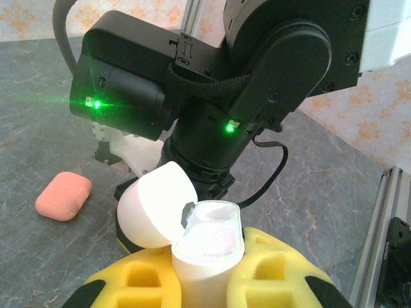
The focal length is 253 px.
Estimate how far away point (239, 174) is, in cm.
42.7
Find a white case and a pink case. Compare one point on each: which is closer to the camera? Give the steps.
White case: at (209, 247), depth ≈ 7.2 cm
Pink case: at (63, 195), depth ≈ 28.2 cm
Compare the depths: 7.2 < 28.2
Closer to the camera: white case
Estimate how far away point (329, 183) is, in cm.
49.1
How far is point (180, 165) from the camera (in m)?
0.193
